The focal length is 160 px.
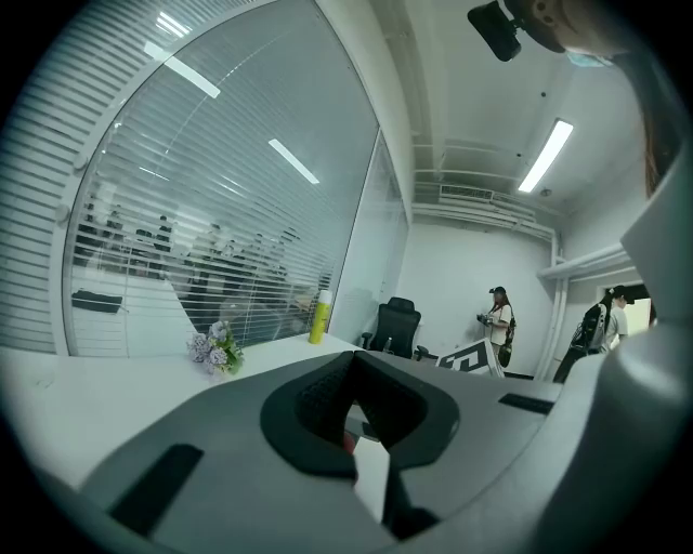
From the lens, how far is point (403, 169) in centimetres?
181.8

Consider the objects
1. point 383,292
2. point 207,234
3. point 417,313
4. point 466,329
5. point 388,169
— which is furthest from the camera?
point 466,329

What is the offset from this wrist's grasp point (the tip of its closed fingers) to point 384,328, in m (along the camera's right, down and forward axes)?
(0.424, 0.571, 1.723)

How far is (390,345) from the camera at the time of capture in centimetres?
176.7

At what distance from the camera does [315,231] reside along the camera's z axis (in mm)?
716

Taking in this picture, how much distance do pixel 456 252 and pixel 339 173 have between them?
2.914 meters

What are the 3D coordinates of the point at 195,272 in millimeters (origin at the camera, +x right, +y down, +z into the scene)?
(-389, -8, 328)

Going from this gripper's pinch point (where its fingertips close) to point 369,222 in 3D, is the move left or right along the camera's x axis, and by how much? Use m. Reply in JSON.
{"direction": "right", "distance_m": 0.161}

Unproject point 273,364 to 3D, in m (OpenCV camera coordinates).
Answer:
(-0.230, 0.276, 0.443)

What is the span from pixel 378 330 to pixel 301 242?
60.24 inches

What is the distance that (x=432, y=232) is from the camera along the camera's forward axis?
298.7 centimetres

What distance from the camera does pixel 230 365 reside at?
13.07 inches

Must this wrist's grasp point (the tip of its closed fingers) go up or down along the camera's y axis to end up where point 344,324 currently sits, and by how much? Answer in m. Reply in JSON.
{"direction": "down", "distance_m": 0.310}

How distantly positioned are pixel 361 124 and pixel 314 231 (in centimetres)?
80.8

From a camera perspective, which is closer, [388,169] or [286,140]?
[286,140]

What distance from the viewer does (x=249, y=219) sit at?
1.431ft

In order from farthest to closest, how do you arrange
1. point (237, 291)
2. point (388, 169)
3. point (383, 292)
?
point (383, 292) > point (388, 169) > point (237, 291)

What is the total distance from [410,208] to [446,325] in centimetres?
223.7

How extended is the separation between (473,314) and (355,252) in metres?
2.761

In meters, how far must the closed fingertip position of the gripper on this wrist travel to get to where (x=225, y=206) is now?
0.486

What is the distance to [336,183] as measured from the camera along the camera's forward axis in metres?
0.762

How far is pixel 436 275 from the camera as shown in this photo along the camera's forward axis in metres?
2.831

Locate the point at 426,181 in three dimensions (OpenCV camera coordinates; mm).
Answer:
(1517, -1829, 2744)

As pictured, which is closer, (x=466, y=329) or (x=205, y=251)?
(x=205, y=251)

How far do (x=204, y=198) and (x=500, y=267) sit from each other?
388.1 centimetres

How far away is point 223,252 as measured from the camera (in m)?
0.389
